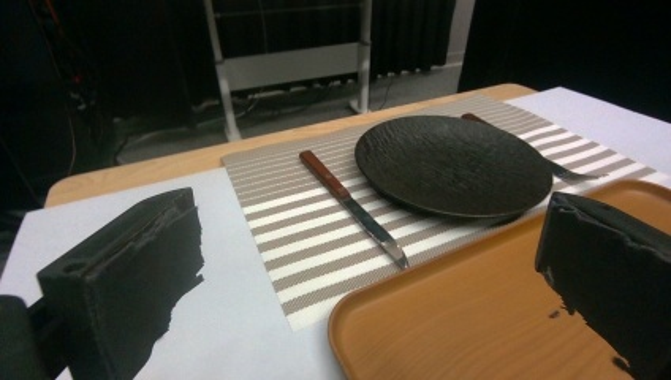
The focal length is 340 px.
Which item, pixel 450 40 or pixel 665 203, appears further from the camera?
pixel 450 40

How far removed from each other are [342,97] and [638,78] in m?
1.631

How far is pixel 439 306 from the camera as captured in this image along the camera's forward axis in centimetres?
24.8

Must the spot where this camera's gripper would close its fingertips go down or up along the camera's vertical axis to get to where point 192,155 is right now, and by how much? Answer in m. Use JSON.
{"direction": "up", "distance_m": 0.055}

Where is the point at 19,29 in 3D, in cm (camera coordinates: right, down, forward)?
(-97.0, -49.5, 105.1)

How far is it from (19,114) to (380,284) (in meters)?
1.411

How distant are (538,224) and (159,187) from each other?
15.31 inches

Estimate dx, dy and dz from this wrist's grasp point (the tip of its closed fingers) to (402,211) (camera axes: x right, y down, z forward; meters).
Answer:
(0.056, 0.013, 0.225)

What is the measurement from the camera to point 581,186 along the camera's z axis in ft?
1.221

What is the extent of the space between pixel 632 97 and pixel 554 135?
0.679 m

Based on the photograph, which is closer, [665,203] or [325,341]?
[325,341]

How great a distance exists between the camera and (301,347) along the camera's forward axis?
0.228m

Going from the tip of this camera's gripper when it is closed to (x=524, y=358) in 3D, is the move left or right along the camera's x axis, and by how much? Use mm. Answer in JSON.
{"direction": "right", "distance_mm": 111}

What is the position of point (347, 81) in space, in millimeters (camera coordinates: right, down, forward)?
(83, -774, 2441)

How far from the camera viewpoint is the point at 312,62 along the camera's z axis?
1.829 metres

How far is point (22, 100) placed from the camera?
1112mm

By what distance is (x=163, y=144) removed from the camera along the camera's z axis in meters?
1.791

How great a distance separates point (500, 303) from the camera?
25.0 centimetres

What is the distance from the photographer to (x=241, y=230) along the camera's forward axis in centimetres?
32.0

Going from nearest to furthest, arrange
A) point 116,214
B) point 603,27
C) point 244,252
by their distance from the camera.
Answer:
point 244,252, point 116,214, point 603,27

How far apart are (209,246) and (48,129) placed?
49.24 inches

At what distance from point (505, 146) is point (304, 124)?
1639 millimetres

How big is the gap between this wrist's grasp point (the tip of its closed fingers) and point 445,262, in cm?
18.6

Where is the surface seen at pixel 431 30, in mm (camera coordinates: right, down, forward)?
(681, -1138, 2439)

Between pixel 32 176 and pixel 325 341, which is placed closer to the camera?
pixel 325 341

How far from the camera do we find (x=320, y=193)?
14.35 inches

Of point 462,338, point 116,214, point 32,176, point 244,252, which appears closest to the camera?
point 462,338
